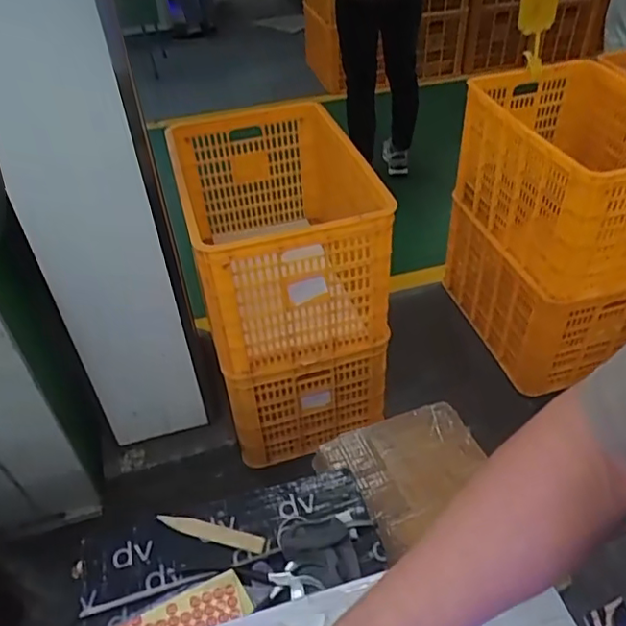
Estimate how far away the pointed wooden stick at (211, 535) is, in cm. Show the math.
Endpoints: (156, 517), (265, 545)
Actual size ≈ 15.0 cm
Size in pixels = √((265 - 156)² + (545 - 517)²) = 113 px
Focal length ≈ 590 px
Distance = focal length · actual size / size in pixels = 590 · 15.0 / 113 = 78.3 cm
